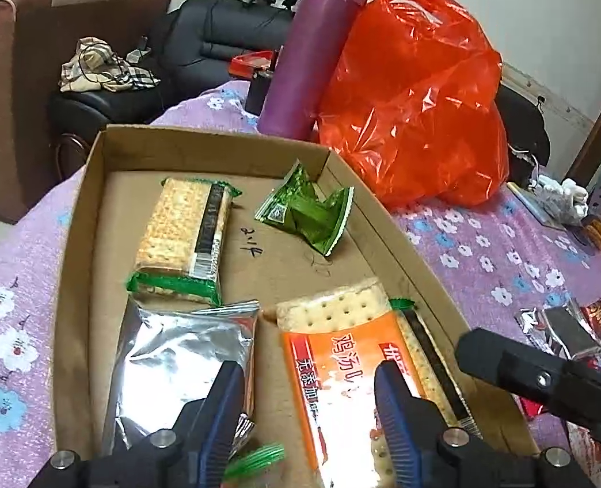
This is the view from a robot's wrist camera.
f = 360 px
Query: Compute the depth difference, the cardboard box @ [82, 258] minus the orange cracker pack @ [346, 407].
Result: Compared with the orange cracker pack @ [346, 407], the cardboard box @ [82, 258] is farther from the lens by 3.3 cm.
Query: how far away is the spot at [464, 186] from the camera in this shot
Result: The spot at [464, 186] is at a depth of 36.8 cm.
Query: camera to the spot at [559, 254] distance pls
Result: From the viewpoint of this photo, the spot at [559, 254] is 38.9 cm away.
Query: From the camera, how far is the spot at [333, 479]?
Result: The depth of the spot at [333, 479] is 11.6 cm.
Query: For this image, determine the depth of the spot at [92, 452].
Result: From the look of it, the spot at [92, 452] is 10.8 cm from the camera.
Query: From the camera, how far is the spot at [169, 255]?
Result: The distance between the lens and the spot at [169, 255] is 18.0 cm.
